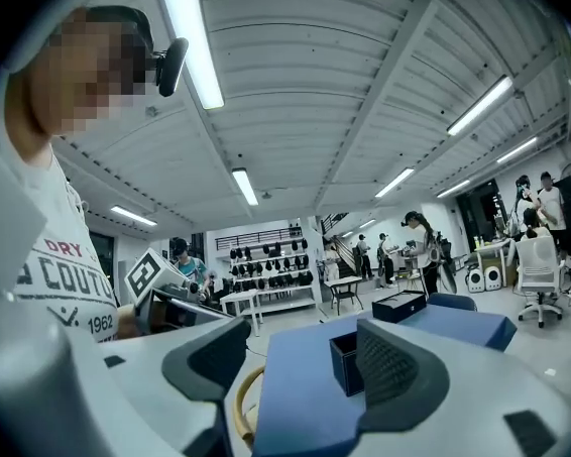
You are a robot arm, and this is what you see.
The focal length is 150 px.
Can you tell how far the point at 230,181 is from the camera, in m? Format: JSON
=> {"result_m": 2.41}
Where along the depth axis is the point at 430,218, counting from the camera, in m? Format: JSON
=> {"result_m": 3.43}
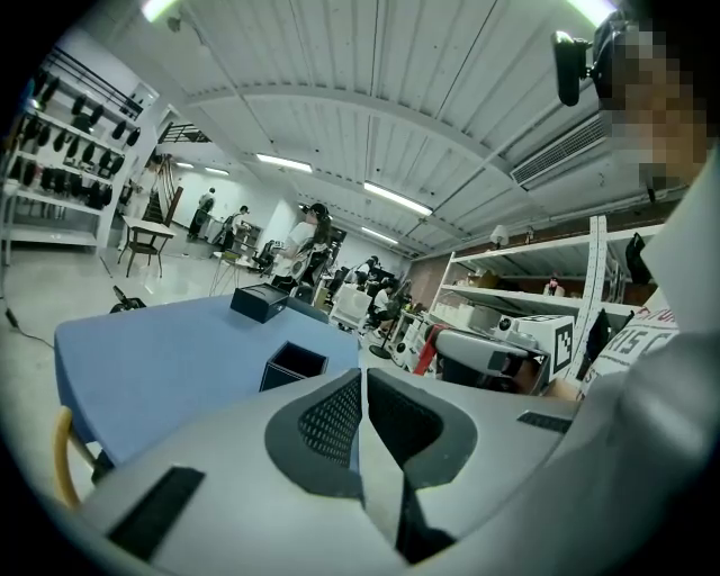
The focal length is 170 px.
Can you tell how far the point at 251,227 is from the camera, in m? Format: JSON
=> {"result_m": 4.07}
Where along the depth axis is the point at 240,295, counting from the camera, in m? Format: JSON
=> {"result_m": 0.53}
